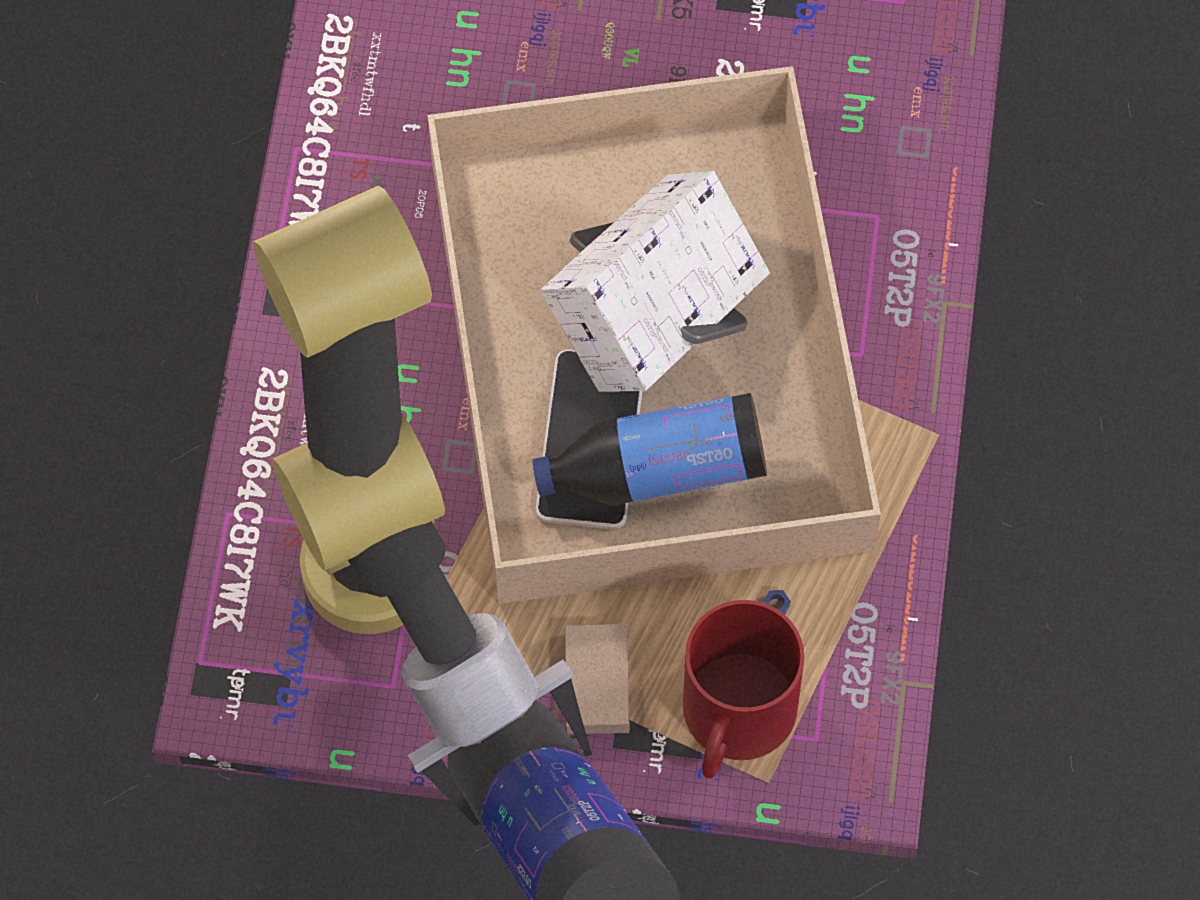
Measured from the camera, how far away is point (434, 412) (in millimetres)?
3044

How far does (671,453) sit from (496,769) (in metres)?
0.399

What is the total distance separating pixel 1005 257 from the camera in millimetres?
3790

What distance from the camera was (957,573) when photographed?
365.3 centimetres

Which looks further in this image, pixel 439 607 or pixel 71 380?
pixel 71 380

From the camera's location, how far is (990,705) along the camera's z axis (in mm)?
3598

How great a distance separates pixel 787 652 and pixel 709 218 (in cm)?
35.8

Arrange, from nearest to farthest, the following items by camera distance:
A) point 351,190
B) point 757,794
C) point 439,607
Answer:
1. point 439,607
2. point 757,794
3. point 351,190

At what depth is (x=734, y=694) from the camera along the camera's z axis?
115.79 inches

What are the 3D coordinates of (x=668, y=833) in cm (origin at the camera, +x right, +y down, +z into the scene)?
(6.4, 35.9, 354.8)

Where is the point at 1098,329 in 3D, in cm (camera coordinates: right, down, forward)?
(49.5, -12.0, 375.7)

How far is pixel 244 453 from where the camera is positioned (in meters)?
3.030

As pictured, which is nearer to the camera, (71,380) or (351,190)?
(351,190)

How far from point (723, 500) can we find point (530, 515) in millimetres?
154

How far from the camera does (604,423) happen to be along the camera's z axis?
2.965 metres

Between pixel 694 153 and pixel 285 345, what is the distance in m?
0.375

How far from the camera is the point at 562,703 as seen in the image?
261.6 cm

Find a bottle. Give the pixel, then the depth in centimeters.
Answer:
(659, 453), 293.9 centimeters
